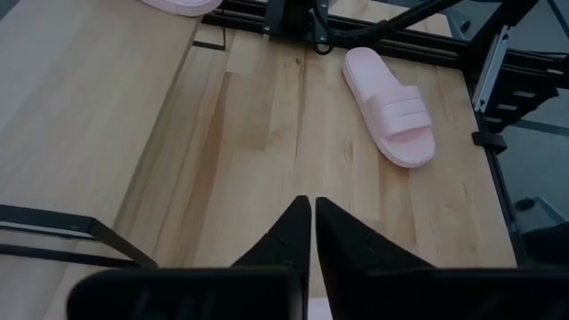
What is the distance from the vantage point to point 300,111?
491mm

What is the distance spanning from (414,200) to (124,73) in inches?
16.48

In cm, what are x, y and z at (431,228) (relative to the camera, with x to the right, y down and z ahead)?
(21.3, 9.6, 42.0)

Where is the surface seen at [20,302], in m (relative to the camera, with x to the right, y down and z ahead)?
(-0.287, 0.151, 0.309)

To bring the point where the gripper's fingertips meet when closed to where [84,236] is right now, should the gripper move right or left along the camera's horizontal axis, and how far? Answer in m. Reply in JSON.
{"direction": "left", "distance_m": 0.155}

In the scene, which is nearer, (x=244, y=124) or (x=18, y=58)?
(x=18, y=58)

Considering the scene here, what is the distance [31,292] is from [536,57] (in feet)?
3.125

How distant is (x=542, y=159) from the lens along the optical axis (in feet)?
5.536

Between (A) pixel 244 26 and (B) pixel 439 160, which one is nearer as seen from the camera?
(B) pixel 439 160

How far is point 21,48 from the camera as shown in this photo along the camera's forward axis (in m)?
0.292

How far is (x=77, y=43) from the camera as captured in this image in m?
0.305

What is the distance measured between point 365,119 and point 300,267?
18.12 inches

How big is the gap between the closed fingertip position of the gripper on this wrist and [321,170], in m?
0.334

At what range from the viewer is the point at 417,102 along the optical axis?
463 millimetres

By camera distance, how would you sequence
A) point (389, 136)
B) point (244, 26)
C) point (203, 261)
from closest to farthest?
point (203, 261) < point (389, 136) < point (244, 26)

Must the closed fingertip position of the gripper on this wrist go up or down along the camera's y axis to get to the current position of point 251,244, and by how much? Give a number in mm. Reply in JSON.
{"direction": "down", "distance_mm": 86}

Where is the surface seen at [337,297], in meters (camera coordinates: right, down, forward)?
(0.014, 0.037, 0.078)

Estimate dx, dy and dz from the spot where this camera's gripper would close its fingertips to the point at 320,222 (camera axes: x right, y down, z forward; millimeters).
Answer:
(1, 0, -17)

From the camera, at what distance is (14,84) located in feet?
0.888

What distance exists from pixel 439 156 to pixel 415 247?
17.4 centimetres

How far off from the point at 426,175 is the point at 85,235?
45.3cm

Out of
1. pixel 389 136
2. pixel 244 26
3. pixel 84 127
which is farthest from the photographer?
pixel 244 26

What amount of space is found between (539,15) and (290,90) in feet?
9.969

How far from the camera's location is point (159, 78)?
0.298 meters

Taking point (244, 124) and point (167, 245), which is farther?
point (244, 124)

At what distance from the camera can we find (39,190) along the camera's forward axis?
230 millimetres

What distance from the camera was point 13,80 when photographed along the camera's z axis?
0.273 metres
